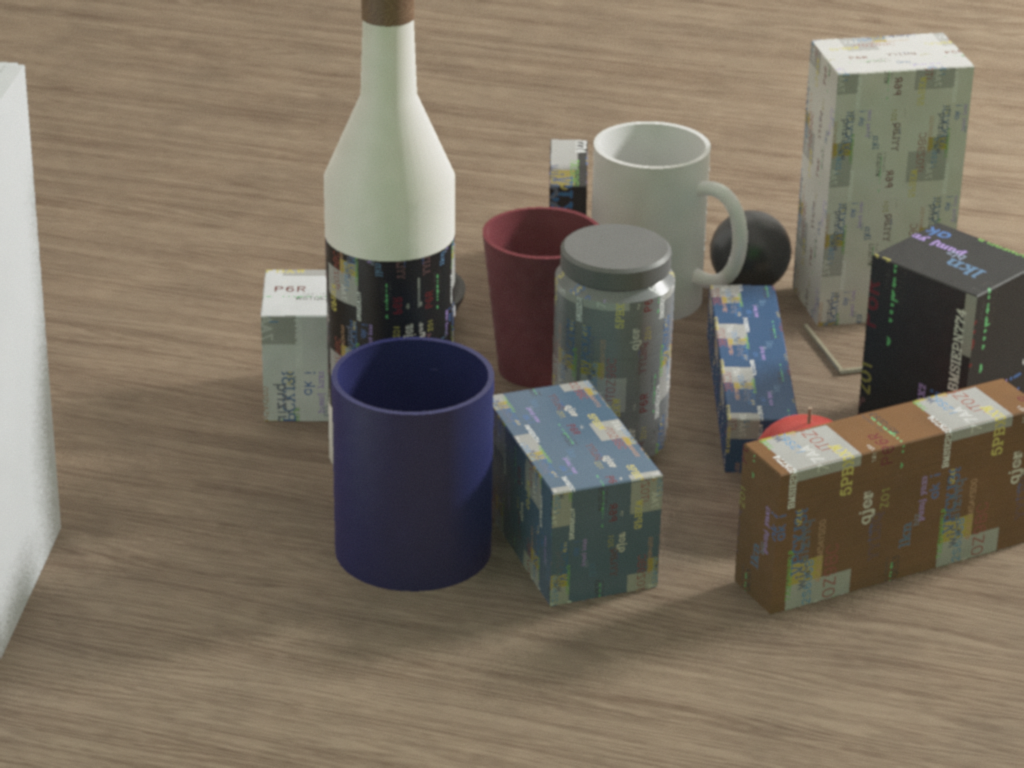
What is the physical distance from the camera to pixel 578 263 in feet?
5.017

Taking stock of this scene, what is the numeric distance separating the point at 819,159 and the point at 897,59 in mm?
84

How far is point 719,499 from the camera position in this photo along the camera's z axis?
1557 millimetres

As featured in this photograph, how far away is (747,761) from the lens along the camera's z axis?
133.1 cm

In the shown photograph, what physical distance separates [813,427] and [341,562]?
0.279 metres

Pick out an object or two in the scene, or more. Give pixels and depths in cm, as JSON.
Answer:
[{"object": "mug", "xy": [666, 199], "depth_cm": 171.4}, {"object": "box", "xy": [881, 496], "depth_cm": 144.8}]

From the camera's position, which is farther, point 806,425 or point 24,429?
point 806,425

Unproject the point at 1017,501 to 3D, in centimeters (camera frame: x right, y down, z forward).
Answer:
(29.2, 6.8, 150.1)

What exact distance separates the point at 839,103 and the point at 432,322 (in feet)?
1.094

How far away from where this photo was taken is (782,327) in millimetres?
1755

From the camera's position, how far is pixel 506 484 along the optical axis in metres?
1.496

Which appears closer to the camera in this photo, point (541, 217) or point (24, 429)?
point (24, 429)

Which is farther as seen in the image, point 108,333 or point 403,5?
point 108,333

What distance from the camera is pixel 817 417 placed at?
60.27 inches

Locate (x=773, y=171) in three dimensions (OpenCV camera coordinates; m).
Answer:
(0.199, -0.162, 1.981)

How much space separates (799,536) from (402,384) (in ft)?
0.807

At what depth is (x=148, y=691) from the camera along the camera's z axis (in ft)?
4.516

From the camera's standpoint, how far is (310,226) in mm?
1882
